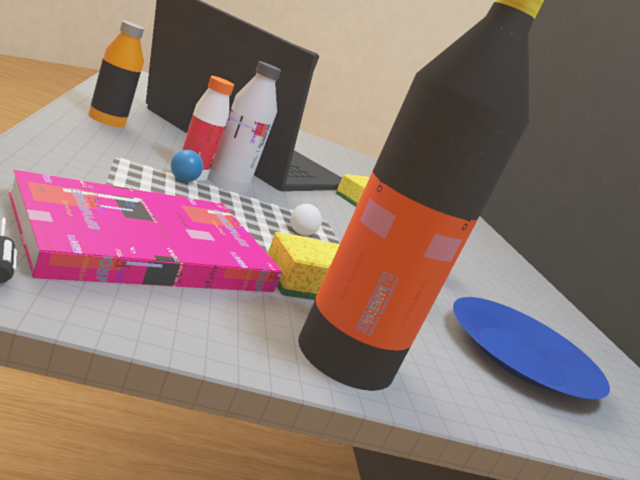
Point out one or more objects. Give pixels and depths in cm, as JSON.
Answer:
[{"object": "bottle", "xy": [209, 122], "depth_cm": 73.0}, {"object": "book", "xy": [134, 237], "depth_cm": 48.9}]

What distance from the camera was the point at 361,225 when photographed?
435mm

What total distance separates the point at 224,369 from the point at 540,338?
0.433 m

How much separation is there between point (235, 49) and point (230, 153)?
7.05 inches

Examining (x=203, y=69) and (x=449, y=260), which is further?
(x=203, y=69)

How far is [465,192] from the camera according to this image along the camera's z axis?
404mm

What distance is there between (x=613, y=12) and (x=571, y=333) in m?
0.626

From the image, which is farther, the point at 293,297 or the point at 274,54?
the point at 274,54

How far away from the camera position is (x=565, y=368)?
651mm

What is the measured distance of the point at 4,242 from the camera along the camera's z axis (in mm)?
416

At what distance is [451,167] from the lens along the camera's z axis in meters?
0.395

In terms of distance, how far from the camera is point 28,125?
699 millimetres

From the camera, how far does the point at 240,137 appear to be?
744 mm

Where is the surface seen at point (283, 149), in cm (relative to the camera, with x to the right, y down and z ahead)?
(-5.2, -12.8, 82.9)

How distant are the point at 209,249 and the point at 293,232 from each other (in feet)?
0.680

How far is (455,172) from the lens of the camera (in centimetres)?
39.7

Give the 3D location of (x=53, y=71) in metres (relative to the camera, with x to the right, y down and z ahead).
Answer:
(-1.725, -1.091, 3.787)

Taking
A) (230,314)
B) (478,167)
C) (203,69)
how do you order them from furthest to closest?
(203,69)
(230,314)
(478,167)
